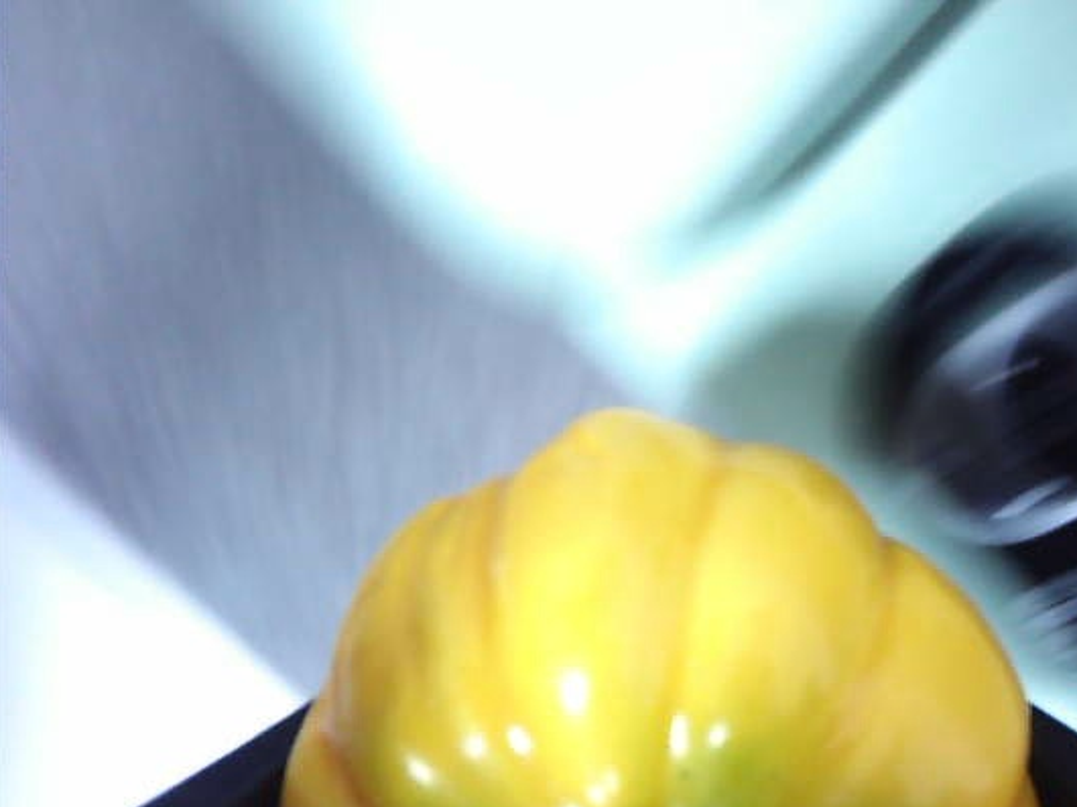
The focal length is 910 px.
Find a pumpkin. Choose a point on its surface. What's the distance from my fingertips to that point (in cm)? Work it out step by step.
Where the fingertips would meet: pixel (667, 704), depth ≈ 12.3 cm
Pumpkin: pixel (665, 712), depth ≈ 7.5 cm
Ahead = object depth - fingertip depth = 7.5 - 12.3 = -4.8 cm
Right of the fingertips ≈ -0.1 cm
Down from the fingertips ≈ -1.1 cm
Straight-line distance = √(ahead² + right² + down²) = √((-4.8)² + (-0.1)² + (-1.1)²) = 4.9 cm
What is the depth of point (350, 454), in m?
0.23
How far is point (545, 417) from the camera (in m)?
0.22
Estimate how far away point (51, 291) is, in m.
0.23
